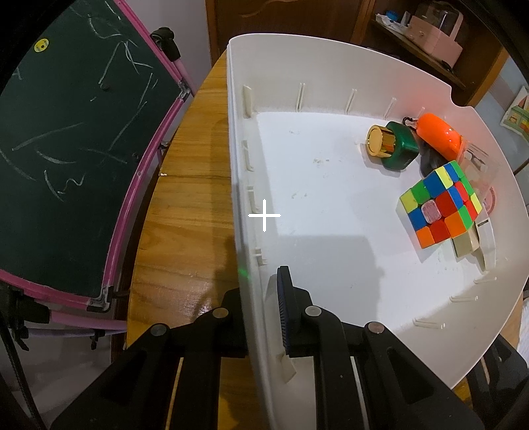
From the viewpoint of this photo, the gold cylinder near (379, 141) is 15.3 centimetres away.
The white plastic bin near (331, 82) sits 16.2 centimetres from the camera.
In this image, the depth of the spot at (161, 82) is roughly 31.8 centimetres.
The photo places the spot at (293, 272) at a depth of 13.5 centimetres.
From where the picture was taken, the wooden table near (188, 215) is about 15.0 centimetres away.
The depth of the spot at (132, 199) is 30.1 centimetres.
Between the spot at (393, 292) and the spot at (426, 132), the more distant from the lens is the spot at (426, 132).
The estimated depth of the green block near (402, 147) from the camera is 14.2 centimetres.
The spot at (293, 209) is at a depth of 15.2 centimetres.
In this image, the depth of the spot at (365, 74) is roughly 14.8 centimetres.
